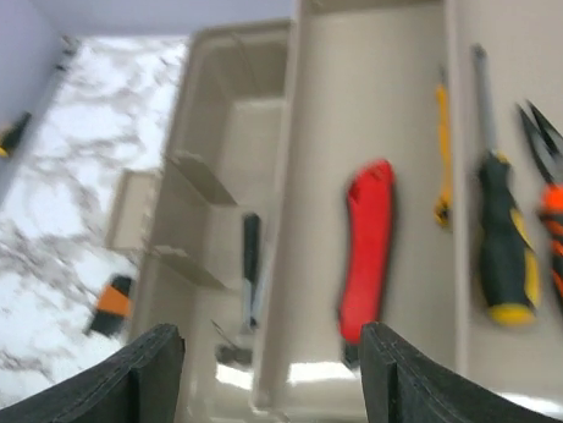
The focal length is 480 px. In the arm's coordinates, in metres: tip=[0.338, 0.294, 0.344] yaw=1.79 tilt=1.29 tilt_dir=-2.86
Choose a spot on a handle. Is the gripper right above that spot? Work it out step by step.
Handle: at (559, 212)
Going straight down, the gripper lands at: (341, 408)
Error right in the picture ~ 0.136 m
Error up in the picture ~ 0.096 m
Picture right, in the arm's axes = (cos(yaw), sin(yaw)) = (cos(1.79), sin(1.79)) = (-0.217, 0.976)
Picture up, in the arm's axes = (-sin(yaw), cos(yaw)) = (-0.976, -0.217)
Move = error right * picture right + error up * picture up = 0.136 * (-0.217, 0.976) + 0.096 * (-0.976, -0.217) = (-0.123, 0.112) m
Goal = tip + move = (0.338, 0.294) + (-0.123, 0.112) = (0.215, 0.406) m
Length of the move = sqrt((-0.123)**2 + 0.112**2) = 0.166 m
Lined up (within 0.02 m)? 0.166 >= 0.02, so no
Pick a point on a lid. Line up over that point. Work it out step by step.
Lid: at (136, 191)
Going straight down, the gripper lands at: (341, 408)
Error right in the picture ~ -0.202 m
Error up in the picture ~ 0.227 m
Picture right, in the arm's axes = (cos(yaw), sin(yaw)) = (cos(1.79), sin(1.79)) = (-0.217, 0.976)
Picture up, in the arm's axes = (-sin(yaw), cos(yaw)) = (-0.976, -0.217)
Move = error right * picture right + error up * picture up = -0.202 * (-0.217, 0.976) + 0.227 * (-0.976, -0.217) = (-0.178, -0.246) m
Goal = tip + move = (0.338, 0.294) + (-0.178, -0.246) = (0.160, 0.048) m
Length of the move = sqrt((-0.178)**2 + (-0.246)**2) = 0.304 m
Already lined up (within 0.02 m)? 0.304 >= 0.02, so no
